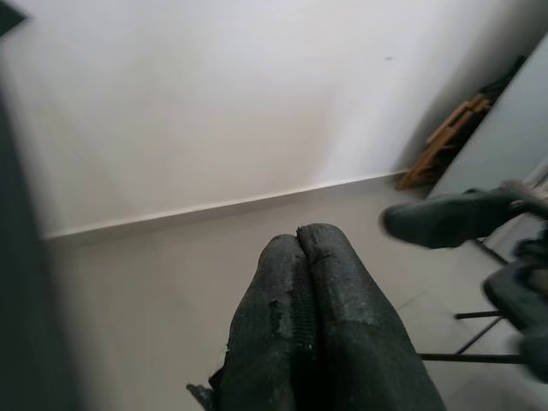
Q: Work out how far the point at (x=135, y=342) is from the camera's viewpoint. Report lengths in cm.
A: The point at (x=135, y=342) sits about 84.3 cm away.
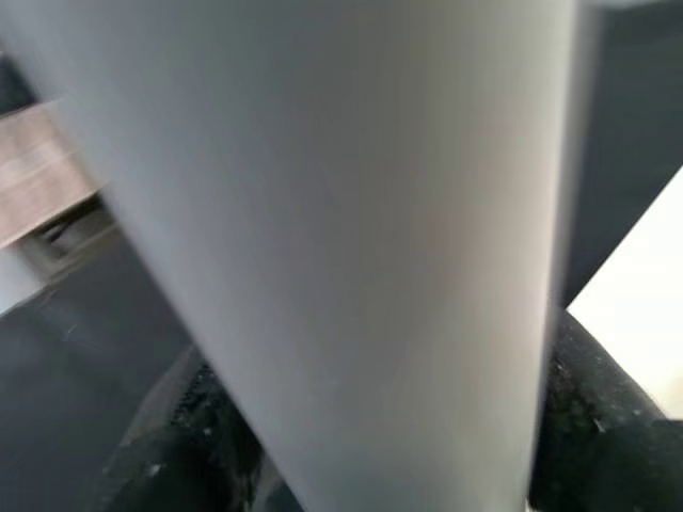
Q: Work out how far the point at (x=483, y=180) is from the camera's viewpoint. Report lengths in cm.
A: The point at (x=483, y=180) sits about 5.2 cm away.
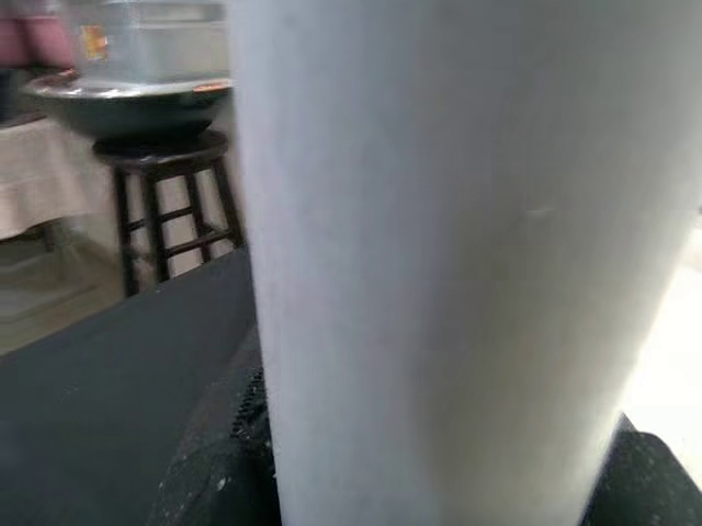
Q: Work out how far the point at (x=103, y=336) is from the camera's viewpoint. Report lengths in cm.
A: The point at (x=103, y=336) sits about 28.5 cm away.
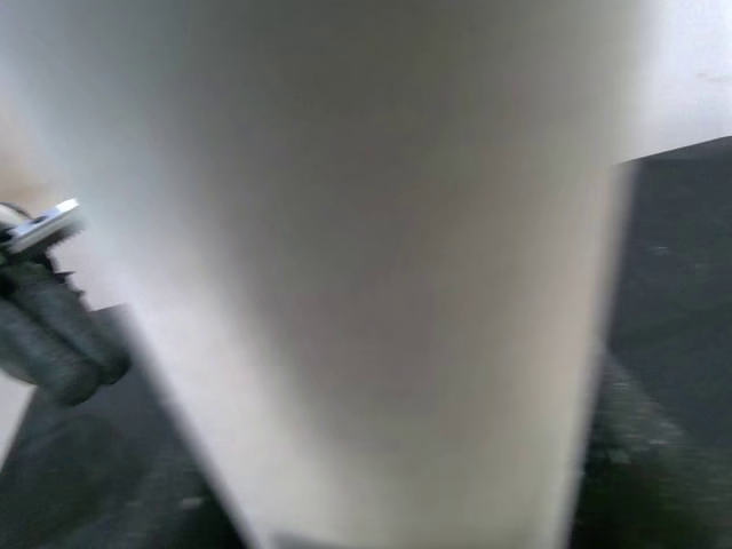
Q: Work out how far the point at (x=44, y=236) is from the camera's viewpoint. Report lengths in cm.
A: The point at (x=44, y=236) sits about 21.0 cm away.
